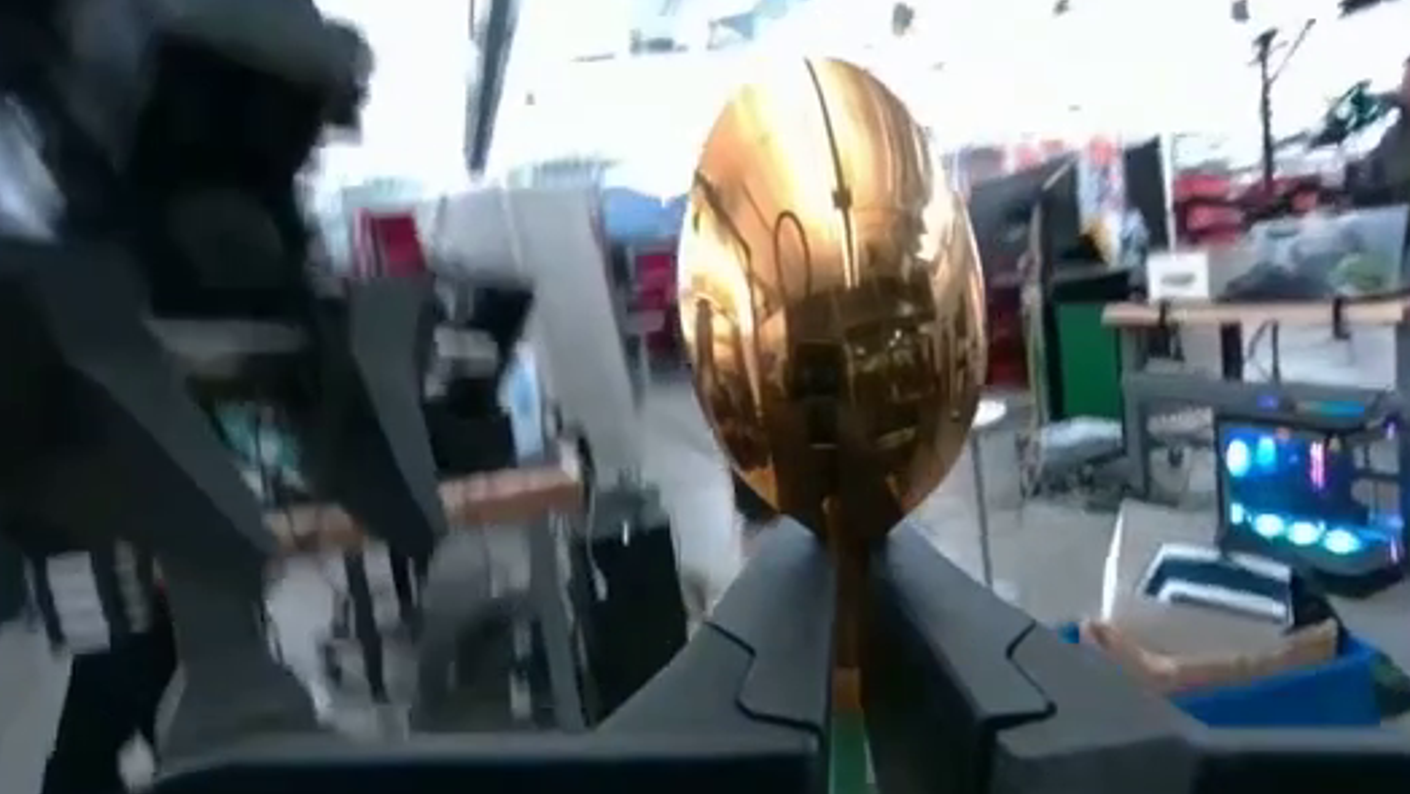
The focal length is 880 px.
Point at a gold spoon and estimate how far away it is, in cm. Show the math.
Location: (843, 283)
Opposite edges: (712, 419), (982, 284)
Apparent size = √((982 − 712)² + (419 − 284)²) = 302 px
Actual size ≈ 3.3 cm
Distance = focal length × actual size ÷ apparent size = 880 × 3.3 ÷ 302 = 9.6 cm
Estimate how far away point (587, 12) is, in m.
4.532
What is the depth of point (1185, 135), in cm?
376.4
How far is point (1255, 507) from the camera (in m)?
2.840
